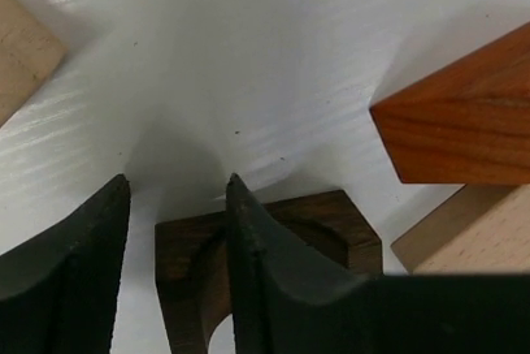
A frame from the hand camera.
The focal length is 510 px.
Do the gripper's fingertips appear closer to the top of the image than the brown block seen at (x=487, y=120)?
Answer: No
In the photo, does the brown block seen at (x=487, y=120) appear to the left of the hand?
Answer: No
